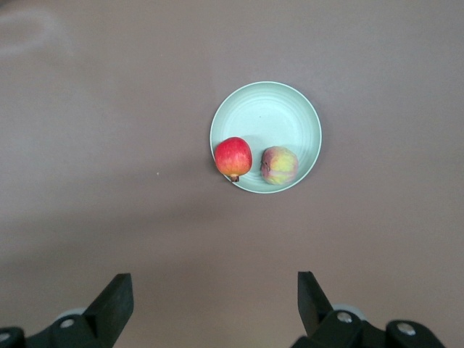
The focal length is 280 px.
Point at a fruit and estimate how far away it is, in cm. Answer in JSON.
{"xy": [233, 154], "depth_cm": 52.5}
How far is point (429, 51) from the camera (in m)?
0.542
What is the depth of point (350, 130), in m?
0.577
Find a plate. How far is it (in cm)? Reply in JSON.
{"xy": [266, 112], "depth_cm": 57.7}
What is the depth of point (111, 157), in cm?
61.1
